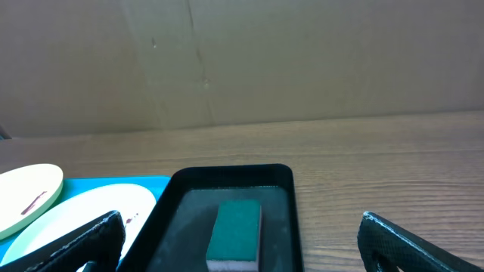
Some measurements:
In the wrist view, the vertical jog that puts the tool tip in line with the wet black tray @ column 170, row 245 is 19cm down.
For the TCP to aim directly at the sponge @ column 232, row 252, the required in-plane correction is 1cm to the left and 15cm down.
Along the gripper's pointing direction, the sponge @ column 232, row 252 lies ahead of the fingertips by 11cm.
For the fingertips to be even with the wet black tray @ column 170, row 245, the arm must advance 16cm.
The lateral move that lines the hand up with the wet black tray @ column 170, row 245 is 9cm to the left.
